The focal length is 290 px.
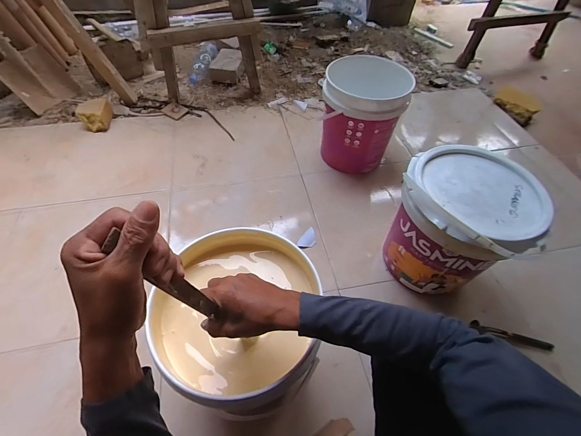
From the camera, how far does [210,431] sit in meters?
0.695

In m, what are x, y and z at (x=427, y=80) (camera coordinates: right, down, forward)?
(0.803, -0.806, 1.714)

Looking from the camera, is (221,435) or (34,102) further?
(34,102)

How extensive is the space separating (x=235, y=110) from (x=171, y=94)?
0.304m

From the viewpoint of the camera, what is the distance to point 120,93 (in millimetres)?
1351

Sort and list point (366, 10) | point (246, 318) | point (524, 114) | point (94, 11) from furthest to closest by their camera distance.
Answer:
point (366, 10) → point (94, 11) → point (524, 114) → point (246, 318)

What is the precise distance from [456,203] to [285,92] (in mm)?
1130

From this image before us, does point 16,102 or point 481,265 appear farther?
point 16,102

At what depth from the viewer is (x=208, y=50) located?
1.567m

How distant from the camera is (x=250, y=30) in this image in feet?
4.239

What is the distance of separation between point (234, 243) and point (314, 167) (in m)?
0.649

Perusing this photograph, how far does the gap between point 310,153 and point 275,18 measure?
132.3 centimetres

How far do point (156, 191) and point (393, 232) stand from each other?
0.854m

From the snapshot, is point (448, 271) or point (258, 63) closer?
point (448, 271)

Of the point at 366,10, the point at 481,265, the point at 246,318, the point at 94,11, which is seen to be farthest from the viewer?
the point at 366,10

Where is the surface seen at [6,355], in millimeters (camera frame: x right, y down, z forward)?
(-704, 341, 724)

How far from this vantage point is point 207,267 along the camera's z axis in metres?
0.573

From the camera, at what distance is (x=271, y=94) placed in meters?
1.505

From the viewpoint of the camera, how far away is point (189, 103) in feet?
4.632

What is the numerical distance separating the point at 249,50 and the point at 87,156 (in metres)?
0.838

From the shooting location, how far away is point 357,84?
1114mm

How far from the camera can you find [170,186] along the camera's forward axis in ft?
3.666

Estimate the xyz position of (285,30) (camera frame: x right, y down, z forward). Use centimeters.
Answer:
(-3.4, -122.0, 190.2)
